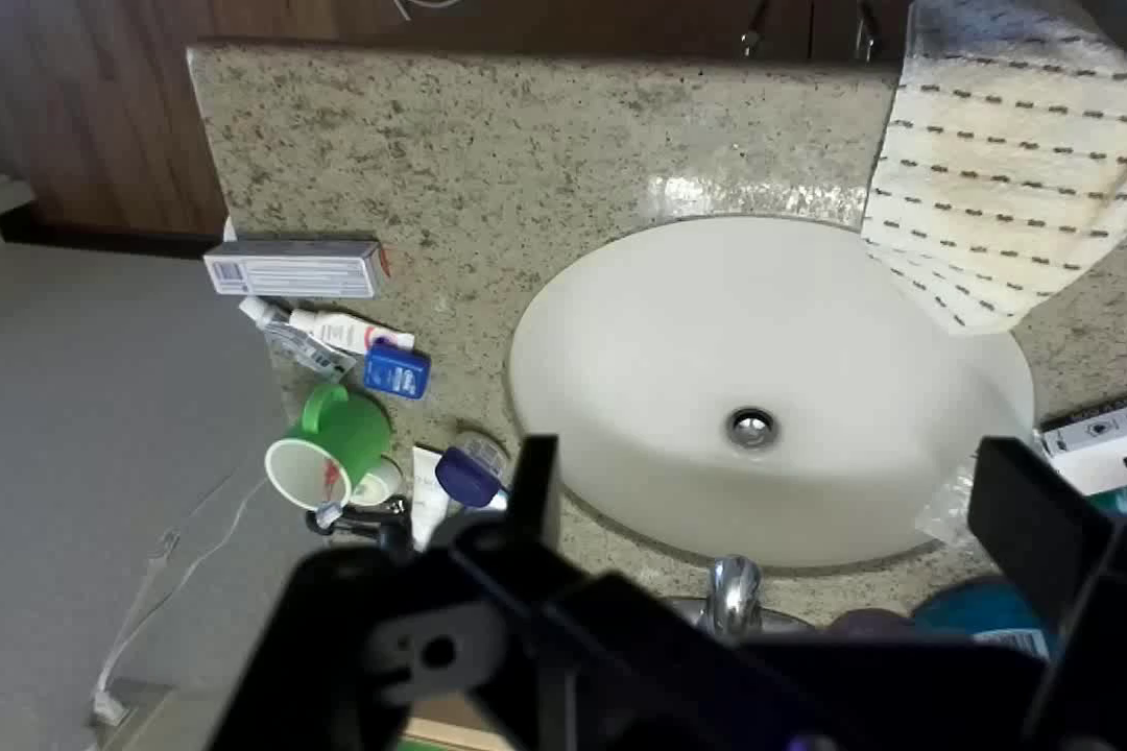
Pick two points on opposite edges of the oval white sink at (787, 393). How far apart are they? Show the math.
True span ≈ 41.4 cm
Edge pixels: (508, 354), (1033, 429)
Span in the image = √((1033 − 508)² + (429 − 354)²) = 530 px
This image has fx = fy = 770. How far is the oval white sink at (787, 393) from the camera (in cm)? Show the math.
Distance = focal length × true span / span in the image = 770 × 41.4 / 530 = 60.1 cm
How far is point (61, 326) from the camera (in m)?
1.55
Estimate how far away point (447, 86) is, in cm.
52.2
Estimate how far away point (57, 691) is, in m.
0.88
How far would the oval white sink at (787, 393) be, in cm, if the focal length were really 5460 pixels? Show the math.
Distance = focal length × true span / span in the image = 5460 × 41.4 / 530 = 426.5 cm
